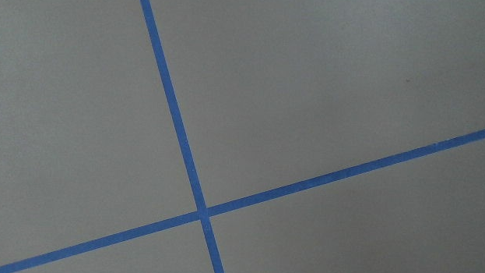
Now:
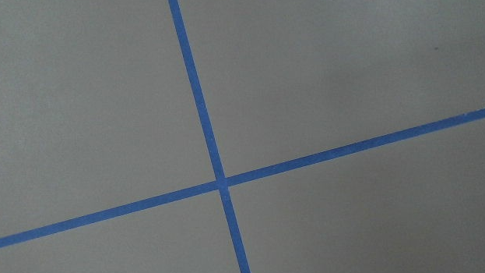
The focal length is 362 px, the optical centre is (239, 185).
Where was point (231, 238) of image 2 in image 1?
[213, 267]
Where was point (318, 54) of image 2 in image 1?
[295, 87]
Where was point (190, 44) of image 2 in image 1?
[170, 76]
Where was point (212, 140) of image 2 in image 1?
[193, 170]
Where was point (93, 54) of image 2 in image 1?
[74, 86]
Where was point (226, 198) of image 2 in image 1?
[208, 228]
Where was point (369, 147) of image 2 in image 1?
[345, 176]
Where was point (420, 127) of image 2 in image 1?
[394, 157]
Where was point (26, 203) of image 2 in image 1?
[6, 236]
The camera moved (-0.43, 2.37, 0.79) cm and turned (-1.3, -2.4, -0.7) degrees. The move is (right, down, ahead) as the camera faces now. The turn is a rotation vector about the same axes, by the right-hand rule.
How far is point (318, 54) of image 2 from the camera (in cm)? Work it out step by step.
Same point in image 1: (295, 87)
Lens distortion: small
With the camera's turn undone = (295, 87) rotated by (1.3, 2.4, 0.7) degrees = (312, 78)
Shift in y = 78 - 54 = 24 px
Pixels from centre = 78 - 185 = -107 px
Depth = (focal length · move down - pixels from centre · move ahead) / shift = (362 · 2.37 - (-107) · 0.79) / 24 = (857.94 - (-84.53)) / 24 = 942.47 / 24 = 39.3 cm
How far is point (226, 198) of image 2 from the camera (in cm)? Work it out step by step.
Same point in image 1: (208, 228)
Lens distortion: small
With the camera's turn undone = (208, 228) rotated by (1.3, 2.4, 0.7) degrees = (223, 219)
Shift in y = 219 - 198 = 21 px
Pixels from centre = 219 - 185 = 34 px
Depth = (focal length · move down - pixels from centre · move ahead) / shift = (362 · 2.37 - 34 · 0.79) / 21 = (857.94 - 26.86) / 21 = 831.08 / 21 = 39.6 cm
